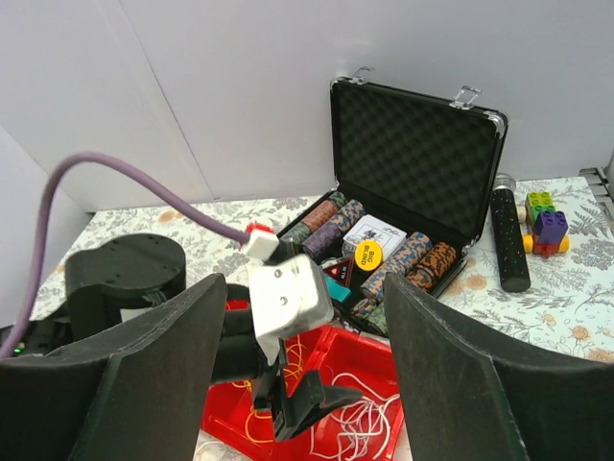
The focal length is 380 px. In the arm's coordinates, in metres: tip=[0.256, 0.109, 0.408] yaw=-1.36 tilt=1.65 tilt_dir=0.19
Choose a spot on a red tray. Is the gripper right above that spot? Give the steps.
Red tray: at (333, 351)
Where the gripper would land: below the picture
Gap right in the picture ~ -0.052 m
Gap up in the picture ~ 0.143 m
Picture right, in the arm's axes = (cos(yaw), sin(yaw)) = (cos(-1.36), sin(-1.36)) = (0.209, -0.978)
Picture up, in the arm's axes = (-sin(yaw), cos(yaw)) = (0.978, 0.209)
Move = gap right * picture right + gap up * picture up = -0.052 * (0.209, -0.978) + 0.143 * (0.978, 0.209) = (0.129, 0.081) m
New position = tip + move = (0.256, 0.109) + (0.129, 0.081) = (0.385, 0.190) m
Length of the move = sqrt(0.129**2 + 0.081**2) = 0.152 m
Lined up (within 0.02 m)? 0.152 >= 0.02, so no
